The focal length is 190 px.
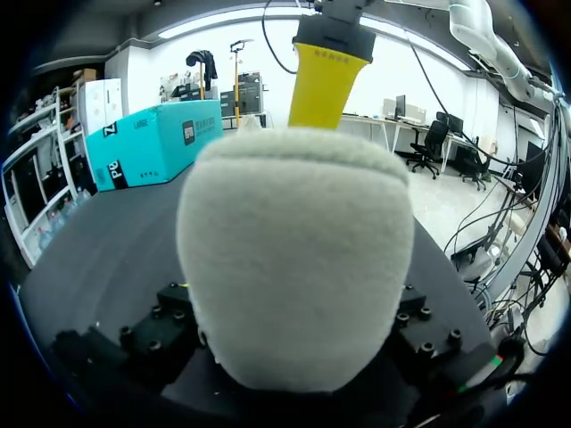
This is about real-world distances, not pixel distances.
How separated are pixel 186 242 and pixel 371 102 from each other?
3470mm

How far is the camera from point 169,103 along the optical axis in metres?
0.272

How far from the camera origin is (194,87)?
211.7 cm

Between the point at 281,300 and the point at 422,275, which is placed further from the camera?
the point at 422,275

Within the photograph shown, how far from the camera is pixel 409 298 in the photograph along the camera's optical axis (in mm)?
62

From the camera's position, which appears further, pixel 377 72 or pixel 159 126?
pixel 377 72

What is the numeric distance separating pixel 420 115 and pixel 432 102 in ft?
1.732

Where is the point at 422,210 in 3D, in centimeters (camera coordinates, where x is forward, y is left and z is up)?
(158.5, -136.4, -1.1)

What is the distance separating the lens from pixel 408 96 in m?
2.472

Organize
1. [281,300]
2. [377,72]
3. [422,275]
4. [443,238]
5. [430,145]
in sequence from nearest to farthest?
1. [281,300]
2. [422,275]
3. [443,238]
4. [430,145]
5. [377,72]

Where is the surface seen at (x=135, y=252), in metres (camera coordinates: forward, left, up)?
(0.156, 0.176, -0.049)

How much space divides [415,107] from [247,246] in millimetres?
3839

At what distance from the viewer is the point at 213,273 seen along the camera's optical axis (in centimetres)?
4.1

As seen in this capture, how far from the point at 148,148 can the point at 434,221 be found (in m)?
2.045

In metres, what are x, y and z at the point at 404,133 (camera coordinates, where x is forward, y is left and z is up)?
(2.727, -2.072, 1.381)

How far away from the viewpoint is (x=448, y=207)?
1.647m

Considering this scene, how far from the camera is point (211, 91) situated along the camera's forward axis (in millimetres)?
2181

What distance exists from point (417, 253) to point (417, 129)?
3.140m

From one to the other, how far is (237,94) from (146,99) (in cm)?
205.1

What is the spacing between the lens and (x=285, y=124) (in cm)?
285.3

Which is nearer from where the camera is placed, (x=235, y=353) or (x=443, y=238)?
(x=235, y=353)

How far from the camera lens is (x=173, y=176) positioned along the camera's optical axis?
333 mm

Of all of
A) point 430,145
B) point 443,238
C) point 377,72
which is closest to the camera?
point 443,238
